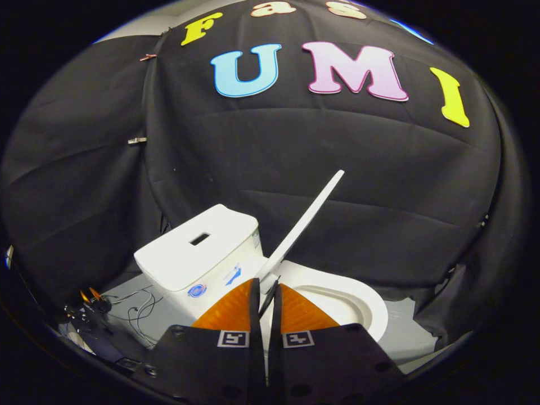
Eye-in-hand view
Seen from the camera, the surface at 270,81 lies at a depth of 58.4 cm.
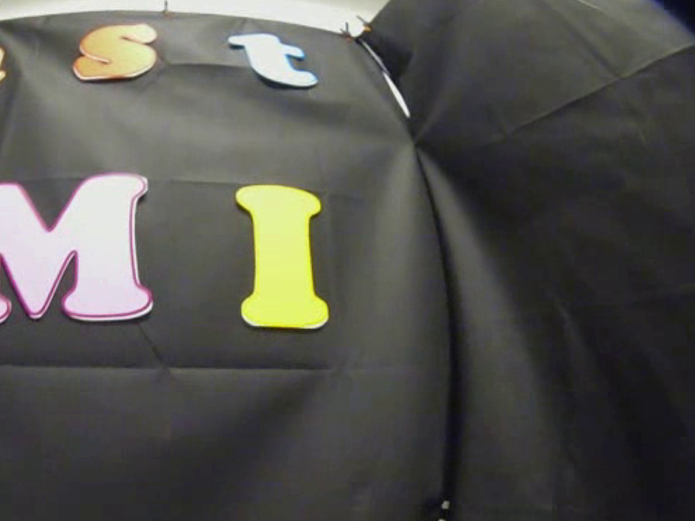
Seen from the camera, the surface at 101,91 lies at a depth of 86.5 cm.
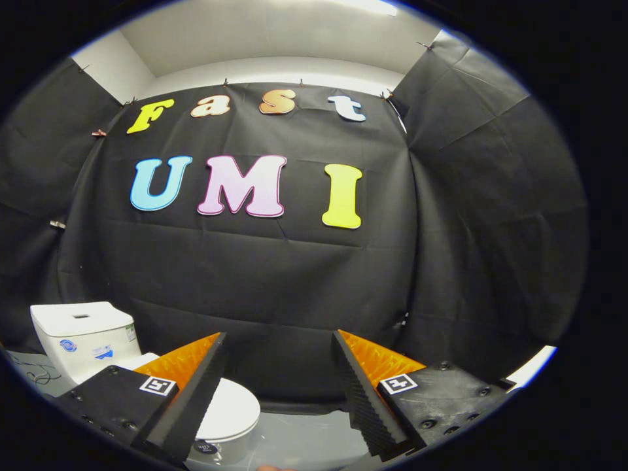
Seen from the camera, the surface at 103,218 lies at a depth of 71.7 cm.
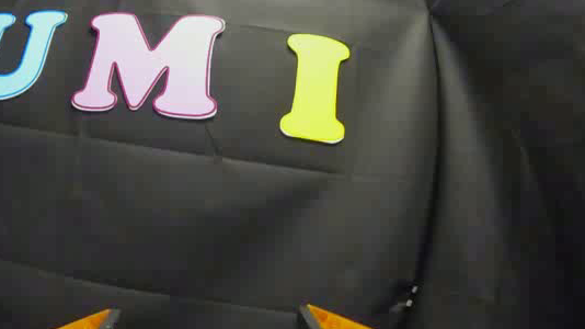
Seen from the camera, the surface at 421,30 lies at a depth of 97.5 cm.
